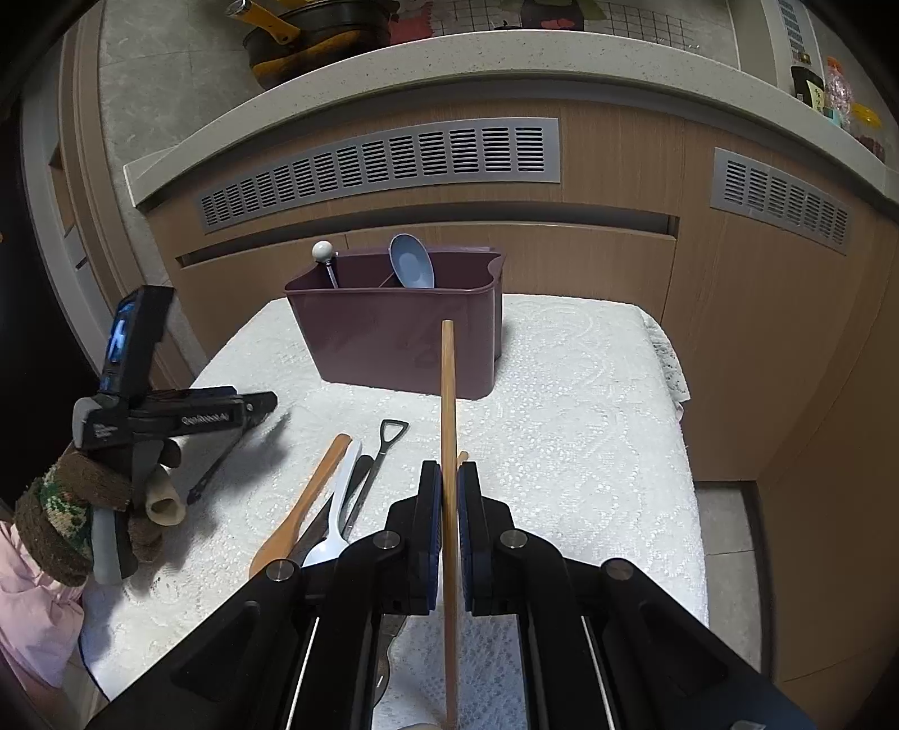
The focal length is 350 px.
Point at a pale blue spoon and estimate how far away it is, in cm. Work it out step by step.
Position in the image: (411, 260)
Edge pixels: (392, 267), (430, 257)
Size in pixels = √((430 - 392)² + (267 - 257)²) = 39 px
Physical size ≈ 3.5 cm
Distance from the camera = focal length × physical size / size in pixels = 350 × 3.5 / 39 = 31.4 cm
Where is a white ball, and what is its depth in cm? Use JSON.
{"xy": [323, 251], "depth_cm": 30.8}
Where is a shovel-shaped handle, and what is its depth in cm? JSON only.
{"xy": [382, 449], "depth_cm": 26.6}
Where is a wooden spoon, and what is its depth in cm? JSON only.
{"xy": [303, 505], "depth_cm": 22.8}
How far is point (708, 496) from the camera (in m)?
0.67
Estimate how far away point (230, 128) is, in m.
0.32
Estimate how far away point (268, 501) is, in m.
0.23
